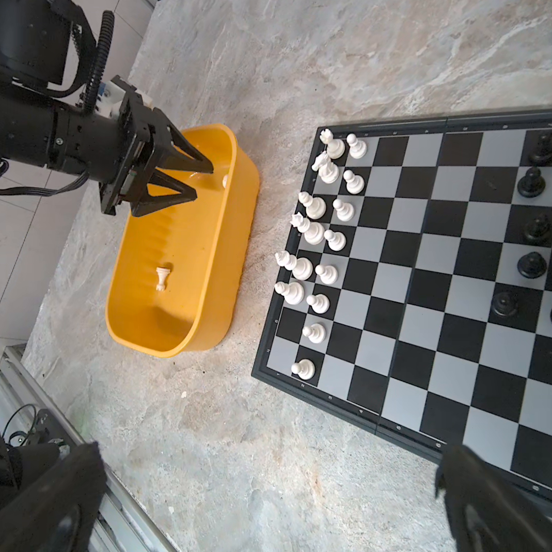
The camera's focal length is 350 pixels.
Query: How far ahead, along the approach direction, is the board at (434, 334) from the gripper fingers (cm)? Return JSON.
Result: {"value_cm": 15}
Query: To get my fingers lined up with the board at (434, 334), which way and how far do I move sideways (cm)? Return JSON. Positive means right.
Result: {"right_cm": 13}
